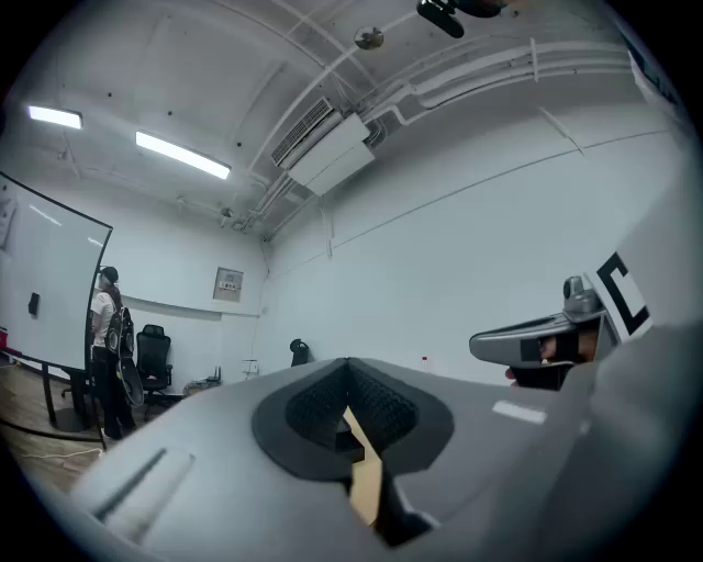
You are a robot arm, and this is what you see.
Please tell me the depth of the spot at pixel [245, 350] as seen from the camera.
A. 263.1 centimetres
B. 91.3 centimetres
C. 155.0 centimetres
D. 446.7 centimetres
A. 263.1 centimetres
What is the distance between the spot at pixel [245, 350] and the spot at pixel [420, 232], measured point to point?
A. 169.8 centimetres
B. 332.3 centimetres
B. 332.3 centimetres
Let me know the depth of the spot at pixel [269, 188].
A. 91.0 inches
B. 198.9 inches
A. 91.0 inches
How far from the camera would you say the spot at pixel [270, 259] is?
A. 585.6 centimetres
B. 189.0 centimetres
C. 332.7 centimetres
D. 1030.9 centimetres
C. 332.7 centimetres
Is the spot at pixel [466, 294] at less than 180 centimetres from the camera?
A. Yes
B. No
A. Yes
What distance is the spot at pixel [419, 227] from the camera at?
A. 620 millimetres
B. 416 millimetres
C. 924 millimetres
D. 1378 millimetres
D. 1378 millimetres
